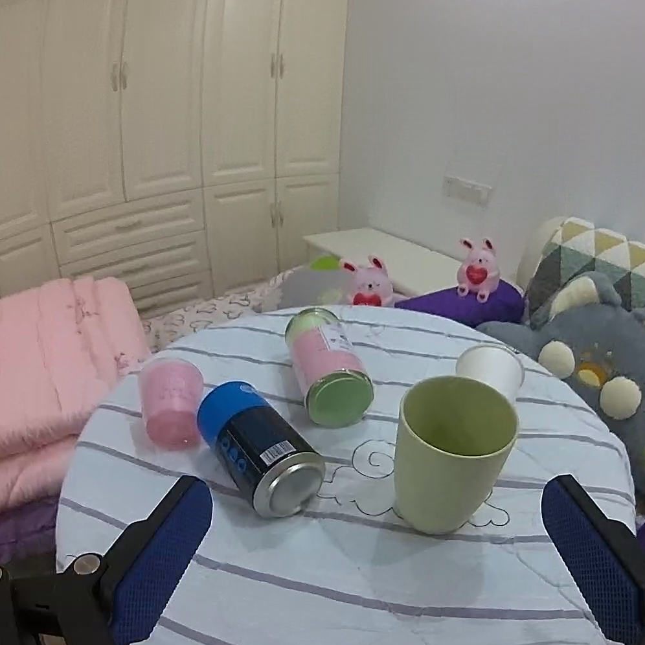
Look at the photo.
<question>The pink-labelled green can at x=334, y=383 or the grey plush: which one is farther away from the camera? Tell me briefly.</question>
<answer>I think the grey plush.</answer>
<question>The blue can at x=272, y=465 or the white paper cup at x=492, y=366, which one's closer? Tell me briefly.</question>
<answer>The blue can is closer.</answer>
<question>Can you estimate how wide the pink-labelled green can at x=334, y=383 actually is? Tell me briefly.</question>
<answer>I'd estimate 61 mm.</answer>
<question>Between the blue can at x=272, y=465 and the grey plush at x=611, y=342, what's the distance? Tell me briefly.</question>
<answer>~794 mm</answer>
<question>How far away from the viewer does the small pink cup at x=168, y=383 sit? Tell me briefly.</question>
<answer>Roughly 329 mm from the viewpoint.</answer>
